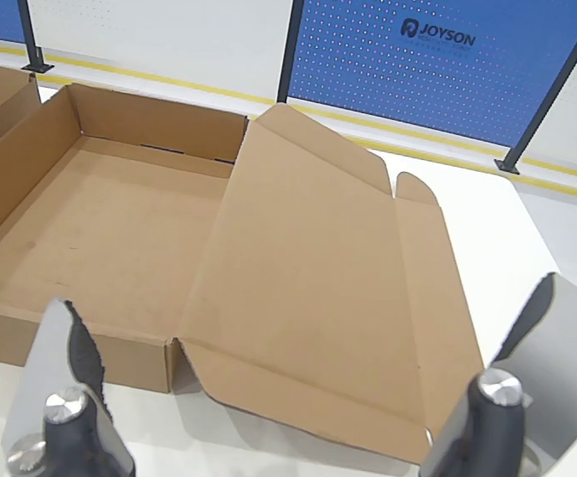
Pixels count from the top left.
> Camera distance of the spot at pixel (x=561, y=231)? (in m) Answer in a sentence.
The spot at pixel (x=561, y=231) appears at a camera distance of 2.030 meters.
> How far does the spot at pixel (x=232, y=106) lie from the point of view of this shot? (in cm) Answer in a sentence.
The distance from the camera to the spot at pixel (x=232, y=106) is 237.2 centimeters.
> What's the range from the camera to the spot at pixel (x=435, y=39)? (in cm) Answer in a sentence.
Seen from the camera, the spot at pixel (x=435, y=39) lies at a depth of 216.2 centimeters.
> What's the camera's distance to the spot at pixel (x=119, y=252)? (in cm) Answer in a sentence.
The spot at pixel (x=119, y=252) has a depth from the camera of 37.6 centimeters.
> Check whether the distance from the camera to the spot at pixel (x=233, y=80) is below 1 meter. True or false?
false
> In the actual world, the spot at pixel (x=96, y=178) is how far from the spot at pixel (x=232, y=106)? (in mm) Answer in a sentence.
From the spot at pixel (x=96, y=178) to the spot at pixel (x=232, y=106) it is 2041 millimeters.
